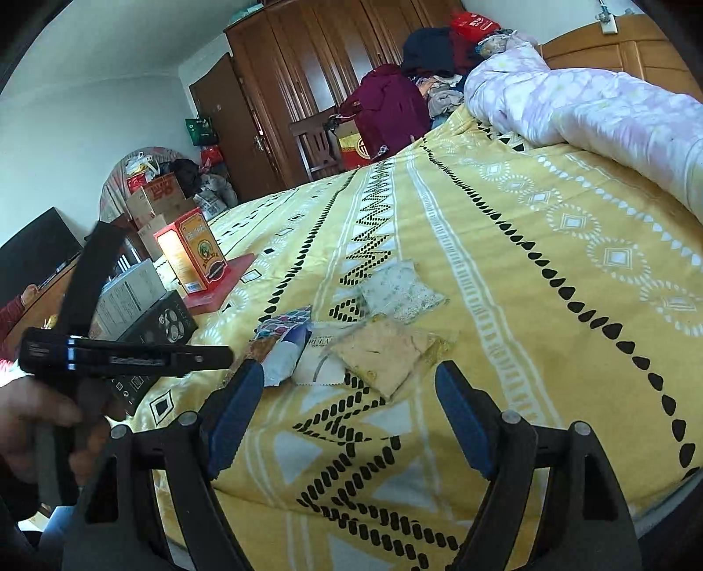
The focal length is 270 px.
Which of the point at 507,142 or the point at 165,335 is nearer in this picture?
the point at 165,335

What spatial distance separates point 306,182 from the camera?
2.101m

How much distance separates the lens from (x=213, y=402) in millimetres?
76

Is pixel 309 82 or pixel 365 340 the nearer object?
pixel 365 340

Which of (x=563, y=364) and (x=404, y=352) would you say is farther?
(x=404, y=352)

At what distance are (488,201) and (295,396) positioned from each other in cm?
42.5

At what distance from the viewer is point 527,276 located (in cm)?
22.8

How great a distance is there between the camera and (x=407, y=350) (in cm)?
20.1

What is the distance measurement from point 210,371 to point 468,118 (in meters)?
1.317

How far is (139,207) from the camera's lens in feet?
4.785

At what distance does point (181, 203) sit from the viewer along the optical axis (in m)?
1.690

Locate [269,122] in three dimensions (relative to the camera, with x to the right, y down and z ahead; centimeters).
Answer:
(-69.0, -144.0, 188.2)

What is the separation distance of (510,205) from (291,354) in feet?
1.279

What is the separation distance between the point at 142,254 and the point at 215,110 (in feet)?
5.905

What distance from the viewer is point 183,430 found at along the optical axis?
0.062 m

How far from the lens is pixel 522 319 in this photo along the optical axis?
7.47 inches

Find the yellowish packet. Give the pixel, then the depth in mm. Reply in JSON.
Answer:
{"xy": [387, 352], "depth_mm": 202}

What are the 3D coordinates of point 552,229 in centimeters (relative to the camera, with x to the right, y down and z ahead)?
(25.8, -8.0, 26.7)
